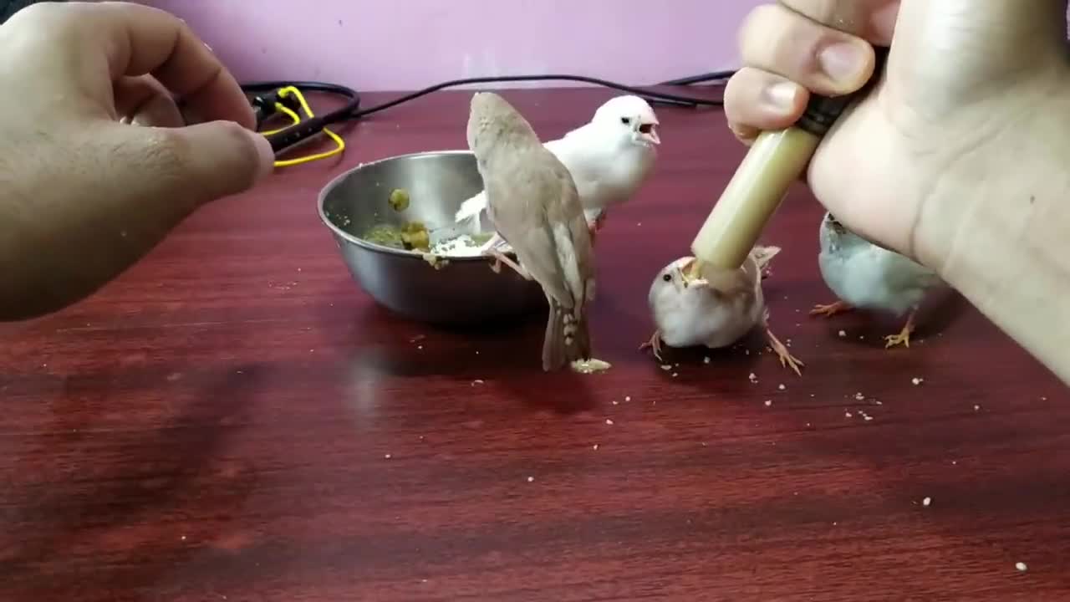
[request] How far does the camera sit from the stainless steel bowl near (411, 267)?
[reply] 50.2 cm.
